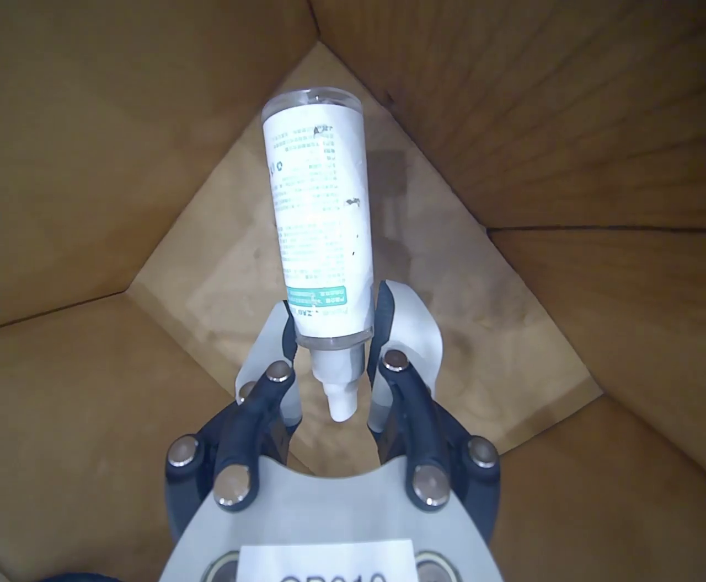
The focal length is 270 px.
<question>Which one is less deep in the scene, point (306, 71) or the bare box floor at (231, 286)? Answer in a sentence.</question>
<answer>Comparing point (306, 71) and the bare box floor at (231, 286), the smaller distance from the camera belongs to point (306, 71).</answer>
<question>How far away from the viewer does the white bottle at (318, 220) sit (millimetres)? Answer in a sentence.</question>
<answer>Seen from the camera, the white bottle at (318, 220) lies at a depth of 89 millimeters.</answer>
<question>how far away is the white bottle at (318, 220) from point (324, 353)
Measure in millimetres. Answer in a sentence.</question>
<answer>In the real scene, point (324, 353) and the white bottle at (318, 220) are separated by 54 millimeters, point to point.</answer>
